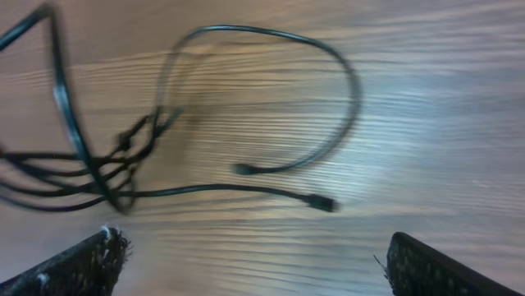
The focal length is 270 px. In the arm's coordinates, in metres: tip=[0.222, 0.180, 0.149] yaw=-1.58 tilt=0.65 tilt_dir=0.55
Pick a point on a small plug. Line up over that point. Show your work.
Small plug: at (317, 201)
Where the gripper would land: (325, 203)
Gap right in the picture: about -0.007 m
Gap up in the picture: about 0.001 m
Picture right, in the arm's axes = (cos(yaw), sin(yaw)) = (cos(-1.58), sin(-1.58)) = (-0.009, -1.000)
Picture up, in the arm's axes = (-sin(yaw), cos(yaw)) = (1.000, -0.009)
Move = gap right * picture right + gap up * picture up = -0.007 * (-0.009, -1.000) + 0.001 * (1.000, -0.009) = (0.001, 0.007) m
Target = tip + move = (0.222, 0.180) + (0.001, 0.007) = (0.223, 0.187) m
Distance to move = sqrt(0.001^2 + 0.007^2) = 0.007 m
Lined up already (within 0.02 m)? 0.007 < 0.02, so yes
